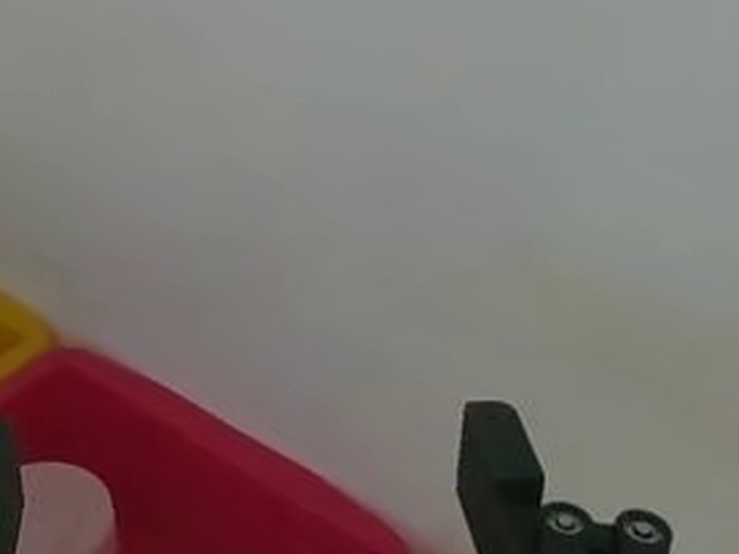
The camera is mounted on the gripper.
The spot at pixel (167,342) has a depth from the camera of 16.5 in.
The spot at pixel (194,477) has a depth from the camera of 16.3 in.
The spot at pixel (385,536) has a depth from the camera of 14.8 in.
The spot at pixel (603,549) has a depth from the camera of 6.1 in.
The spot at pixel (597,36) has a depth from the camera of 10.5 in.
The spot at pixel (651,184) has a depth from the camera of 10.9 in.
